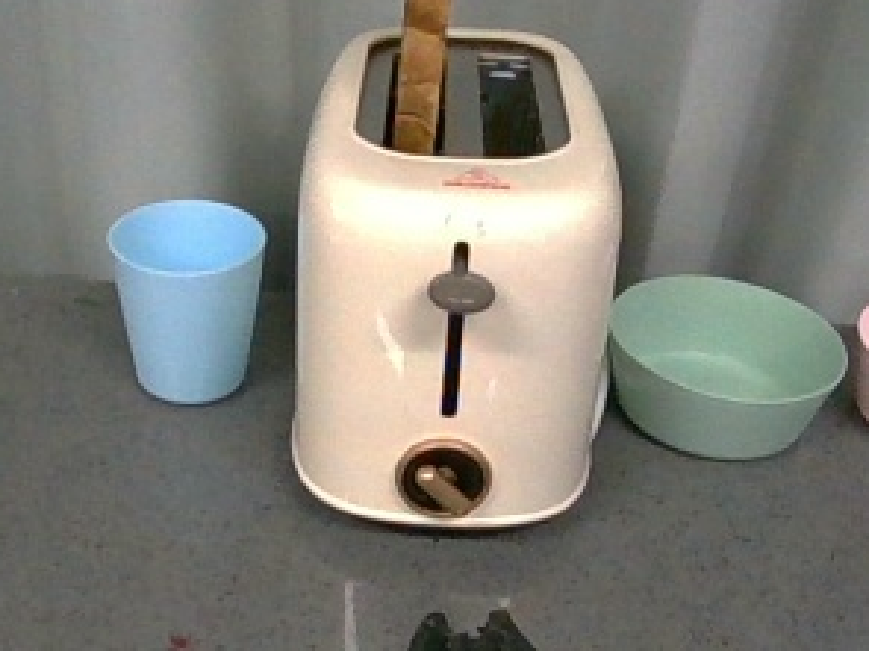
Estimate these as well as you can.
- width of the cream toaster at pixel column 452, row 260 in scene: 12.2 cm.
